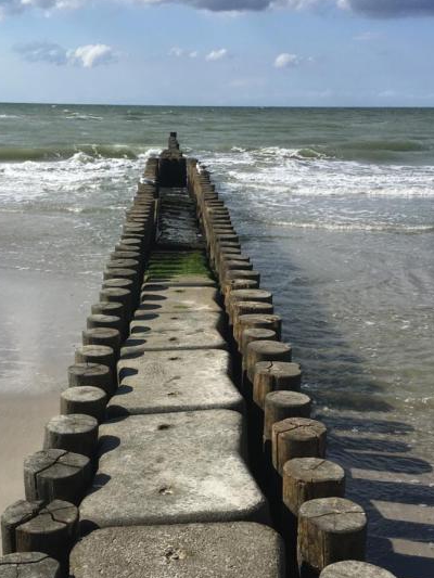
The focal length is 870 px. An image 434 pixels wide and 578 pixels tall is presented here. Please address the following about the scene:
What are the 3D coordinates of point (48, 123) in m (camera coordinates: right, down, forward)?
(-10.66, -10.44, 55.28)

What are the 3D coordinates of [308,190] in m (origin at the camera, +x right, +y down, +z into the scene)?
(2.27, -2.44, 21.96)

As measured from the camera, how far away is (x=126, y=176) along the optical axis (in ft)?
80.9

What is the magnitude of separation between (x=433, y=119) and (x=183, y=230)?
63789mm

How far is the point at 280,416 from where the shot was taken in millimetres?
4603

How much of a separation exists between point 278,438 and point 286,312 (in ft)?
17.9

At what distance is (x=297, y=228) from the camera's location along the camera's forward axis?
51.9 feet

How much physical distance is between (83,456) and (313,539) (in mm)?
1184

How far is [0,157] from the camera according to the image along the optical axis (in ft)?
100

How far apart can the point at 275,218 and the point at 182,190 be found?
113 inches

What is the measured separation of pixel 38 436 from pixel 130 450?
5.92ft

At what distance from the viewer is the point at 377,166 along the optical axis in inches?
1253

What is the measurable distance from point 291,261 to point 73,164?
1820 centimetres

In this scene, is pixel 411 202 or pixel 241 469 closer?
pixel 241 469

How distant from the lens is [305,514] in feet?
11.1

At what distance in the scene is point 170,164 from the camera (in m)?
20.0

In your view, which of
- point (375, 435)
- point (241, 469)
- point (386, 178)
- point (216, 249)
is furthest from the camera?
point (386, 178)

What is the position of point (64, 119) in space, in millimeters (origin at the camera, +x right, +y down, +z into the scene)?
(-10422, -11517, 59865)

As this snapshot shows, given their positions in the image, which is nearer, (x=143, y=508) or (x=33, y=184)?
(x=143, y=508)

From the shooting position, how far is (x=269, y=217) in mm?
17100

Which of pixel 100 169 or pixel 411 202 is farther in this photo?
pixel 100 169

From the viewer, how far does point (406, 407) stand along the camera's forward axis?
6.71 meters

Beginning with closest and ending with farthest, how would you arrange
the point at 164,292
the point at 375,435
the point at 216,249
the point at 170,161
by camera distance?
the point at 375,435 → the point at 164,292 → the point at 216,249 → the point at 170,161
